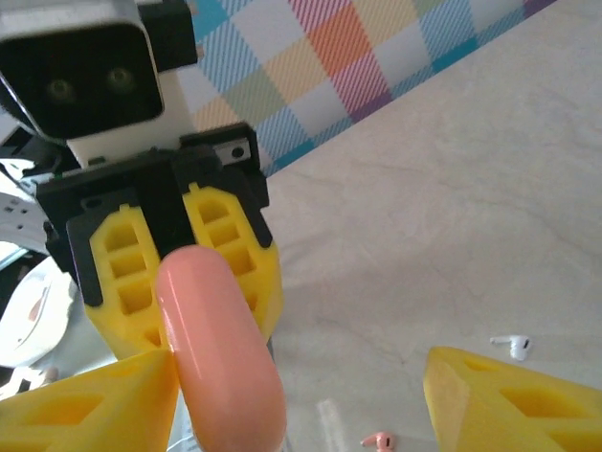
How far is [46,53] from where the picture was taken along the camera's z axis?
0.334ft

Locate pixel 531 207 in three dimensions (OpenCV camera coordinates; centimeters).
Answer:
(25.9, -2.1, 42.3)

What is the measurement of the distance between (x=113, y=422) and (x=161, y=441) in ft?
0.083

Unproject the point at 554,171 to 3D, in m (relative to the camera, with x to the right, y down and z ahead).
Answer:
(0.292, -0.062, 0.434)

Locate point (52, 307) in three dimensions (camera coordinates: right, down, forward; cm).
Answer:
(-50.5, 16.6, 74.7)

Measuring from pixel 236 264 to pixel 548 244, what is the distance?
0.380 metres

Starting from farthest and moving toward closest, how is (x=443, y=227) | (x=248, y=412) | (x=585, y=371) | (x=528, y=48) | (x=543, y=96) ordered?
1. (x=528, y=48)
2. (x=543, y=96)
3. (x=443, y=227)
4. (x=585, y=371)
5. (x=248, y=412)

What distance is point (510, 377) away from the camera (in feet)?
0.240

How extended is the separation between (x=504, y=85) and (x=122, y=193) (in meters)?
0.581

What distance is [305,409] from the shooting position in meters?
0.417

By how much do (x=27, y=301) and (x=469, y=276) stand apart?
2.969 feet

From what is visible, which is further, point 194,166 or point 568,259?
point 568,259

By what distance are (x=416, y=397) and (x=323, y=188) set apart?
350 millimetres

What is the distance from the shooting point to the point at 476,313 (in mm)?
387

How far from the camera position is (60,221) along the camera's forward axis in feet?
0.476

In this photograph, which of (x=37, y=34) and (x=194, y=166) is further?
(x=194, y=166)

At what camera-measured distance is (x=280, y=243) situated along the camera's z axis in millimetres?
595

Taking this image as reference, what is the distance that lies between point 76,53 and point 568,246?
1.435ft

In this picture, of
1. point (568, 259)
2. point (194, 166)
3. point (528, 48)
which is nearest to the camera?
point (194, 166)

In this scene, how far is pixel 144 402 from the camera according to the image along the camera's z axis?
7.4 cm

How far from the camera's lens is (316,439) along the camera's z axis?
393 mm

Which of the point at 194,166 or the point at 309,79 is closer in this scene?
the point at 194,166

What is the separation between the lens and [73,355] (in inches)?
27.60
